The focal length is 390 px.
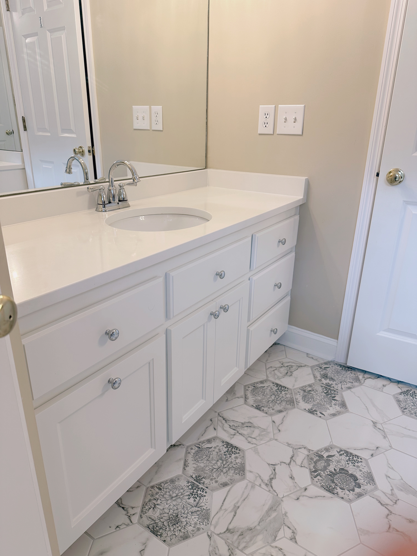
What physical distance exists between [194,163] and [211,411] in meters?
1.18

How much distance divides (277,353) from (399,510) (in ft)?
3.00

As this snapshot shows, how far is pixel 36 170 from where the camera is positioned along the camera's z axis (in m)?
1.23

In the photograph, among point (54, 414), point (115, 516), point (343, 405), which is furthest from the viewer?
point (343, 405)

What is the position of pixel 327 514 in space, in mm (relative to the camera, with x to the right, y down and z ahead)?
(359, 713, 1167)

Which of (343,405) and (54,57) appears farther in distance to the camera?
(343,405)

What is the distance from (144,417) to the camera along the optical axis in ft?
3.59

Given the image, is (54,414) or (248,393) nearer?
(54,414)

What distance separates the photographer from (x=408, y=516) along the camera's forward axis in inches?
46.1

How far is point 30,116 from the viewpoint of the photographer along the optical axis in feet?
3.84

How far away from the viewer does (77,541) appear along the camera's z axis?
1.08m

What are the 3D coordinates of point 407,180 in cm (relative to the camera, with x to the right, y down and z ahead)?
(80, -39, 155)

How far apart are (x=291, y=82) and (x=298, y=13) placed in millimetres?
256

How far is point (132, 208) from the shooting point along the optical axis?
148 centimetres

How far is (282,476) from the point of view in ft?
4.25

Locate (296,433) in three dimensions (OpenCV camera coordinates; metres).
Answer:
(0.34, 0.59, 1.49)

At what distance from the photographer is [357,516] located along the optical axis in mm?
1165

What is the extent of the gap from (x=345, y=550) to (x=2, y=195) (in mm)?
1415

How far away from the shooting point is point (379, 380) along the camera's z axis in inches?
71.6

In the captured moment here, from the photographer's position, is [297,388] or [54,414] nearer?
[54,414]

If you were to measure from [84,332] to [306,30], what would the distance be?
4.97 ft

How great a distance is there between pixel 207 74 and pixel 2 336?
1.79 m

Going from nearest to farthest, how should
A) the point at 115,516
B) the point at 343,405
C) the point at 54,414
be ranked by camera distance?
the point at 54,414
the point at 115,516
the point at 343,405
